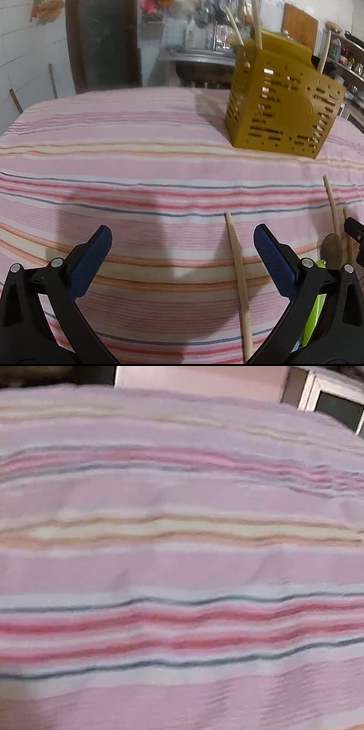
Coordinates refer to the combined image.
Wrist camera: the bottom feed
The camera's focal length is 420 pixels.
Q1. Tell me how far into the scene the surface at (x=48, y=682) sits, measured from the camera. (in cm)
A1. 13.2 cm.

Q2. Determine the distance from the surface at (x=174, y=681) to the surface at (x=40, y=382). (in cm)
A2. 101.2 cm.

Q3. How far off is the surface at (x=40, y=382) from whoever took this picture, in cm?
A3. 97.3 cm.

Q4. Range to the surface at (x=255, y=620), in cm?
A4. 18.5 cm.

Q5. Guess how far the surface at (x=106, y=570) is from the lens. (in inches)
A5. 7.3 in.

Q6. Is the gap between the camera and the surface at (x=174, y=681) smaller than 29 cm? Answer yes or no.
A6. Yes.

